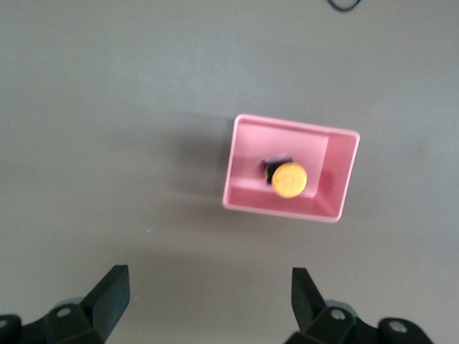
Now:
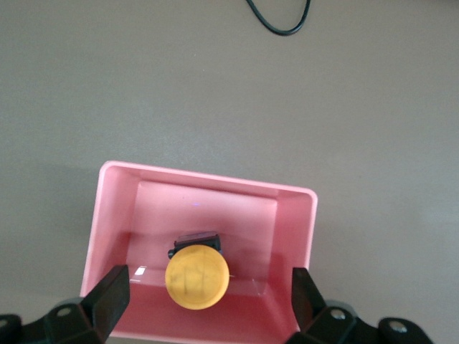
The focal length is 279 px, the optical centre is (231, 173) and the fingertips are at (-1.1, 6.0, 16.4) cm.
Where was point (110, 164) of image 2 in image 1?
[240, 116]
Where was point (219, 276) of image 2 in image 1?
[301, 180]
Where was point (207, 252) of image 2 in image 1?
[296, 167]
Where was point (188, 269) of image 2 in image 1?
[285, 176]
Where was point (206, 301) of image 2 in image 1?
[293, 193]
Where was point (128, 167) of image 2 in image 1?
[246, 117]
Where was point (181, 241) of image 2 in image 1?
[269, 161]
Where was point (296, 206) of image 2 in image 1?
[344, 142]
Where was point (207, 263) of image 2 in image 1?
[296, 172]
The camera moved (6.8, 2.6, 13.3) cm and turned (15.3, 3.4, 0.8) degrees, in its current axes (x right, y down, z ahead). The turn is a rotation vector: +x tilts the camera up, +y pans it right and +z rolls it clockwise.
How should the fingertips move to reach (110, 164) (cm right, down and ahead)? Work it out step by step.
In image 1: (240, 116)
Lens distortion: small
Corrected for the turn = (240, 116) rotated by (-15.3, -3.4, -0.8) degrees = (223, 191)
Disparity in x = 223 - 110 = 113 px
Pixels from centre = 223 - 231 = -8 px
Depth = (focal length * move right - pixels from centre * move ahead) / disparity = (279 * 6.8 - (-8) * 13.3) / 113 = (1897.2 - (-106.4)) / 113 = 2003.6 / 113 = 17.7 cm
Right of the camera = (x - centre x) * depth / focal length = (110 - 231) * 17.7 / 279 = -7.7 cm
Down from the camera = (y - centre y) * depth / focal length = (164 - 173) * 17.7 / 279 = -0.6 cm
Offset = (right, down, depth) - fingertips = (-7.7, -0.6, 17.7) - (-1.1, 6.0, 16.4) = (-6.6, -6.6, 1.3) cm
Would closing now pinch that exact spot? no
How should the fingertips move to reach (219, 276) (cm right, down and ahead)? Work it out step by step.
In image 1: (301, 180)
Lens distortion: small
Corrected for the turn = (301, 180) rotated by (-15.3, -3.4, -0.8) degrees = (287, 255)
Disparity in x = 287 - 219 = 68 px
Pixels from centre = 287 - 231 = 56 px
Depth = (focal length * move right - pixels from centre * move ahead) / disparity = (279 * 6.8 - 56 * 13.3) / 68 = (1897.2 - 744.8) / 68 = 1152.4 / 68 = 16.9 cm
Right of the camera = (x - centre x) * depth / focal length = (219 - 231) * 16.9 / 279 = -0.7 cm
Down from the camera = (y - centre y) * depth / focal length = (276 - 173) * 16.9 / 279 = 6.2 cm
Offset = (right, down, depth) - fingertips = (-0.7, 6.2, 16.9) - (-1.1, 6.0, 16.4) = (0.4, 0.2, 0.5) cm
Would closing now pinch that exact spot? maybe
